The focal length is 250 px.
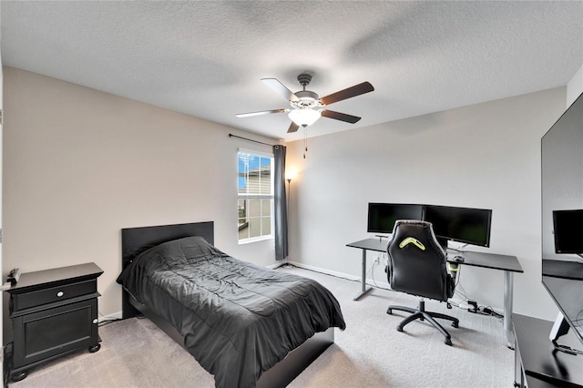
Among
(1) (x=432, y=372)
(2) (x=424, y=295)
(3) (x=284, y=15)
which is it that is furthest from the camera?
(2) (x=424, y=295)

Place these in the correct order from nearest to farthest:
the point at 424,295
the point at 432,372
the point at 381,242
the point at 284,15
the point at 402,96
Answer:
the point at 284,15
the point at 432,372
the point at 424,295
the point at 402,96
the point at 381,242

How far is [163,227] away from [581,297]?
3.53 meters

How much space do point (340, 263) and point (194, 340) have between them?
9.77 feet

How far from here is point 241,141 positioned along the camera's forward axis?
4160mm

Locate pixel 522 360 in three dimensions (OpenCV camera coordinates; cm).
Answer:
(112, 80, 119)

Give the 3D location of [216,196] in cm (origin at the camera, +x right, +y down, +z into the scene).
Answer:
(-116, 4, 380)

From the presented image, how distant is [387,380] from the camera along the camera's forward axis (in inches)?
73.9

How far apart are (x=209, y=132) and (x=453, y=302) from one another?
13.4 feet

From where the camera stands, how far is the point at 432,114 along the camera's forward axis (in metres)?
3.36

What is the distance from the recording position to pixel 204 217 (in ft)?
12.0

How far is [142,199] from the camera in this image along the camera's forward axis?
3.00m

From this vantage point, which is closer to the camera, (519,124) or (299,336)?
(299,336)

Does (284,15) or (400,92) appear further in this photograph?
(400,92)

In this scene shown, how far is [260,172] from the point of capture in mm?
4637

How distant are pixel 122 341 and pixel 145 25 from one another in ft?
8.87

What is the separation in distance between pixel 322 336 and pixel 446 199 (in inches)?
94.7

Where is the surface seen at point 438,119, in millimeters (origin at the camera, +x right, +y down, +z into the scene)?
(1981, -1000, 3314)

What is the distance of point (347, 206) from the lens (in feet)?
13.8

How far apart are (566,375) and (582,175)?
869 millimetres

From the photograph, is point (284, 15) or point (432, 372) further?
point (432, 372)

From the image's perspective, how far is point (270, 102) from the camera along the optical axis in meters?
2.97

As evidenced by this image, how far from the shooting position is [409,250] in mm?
2385
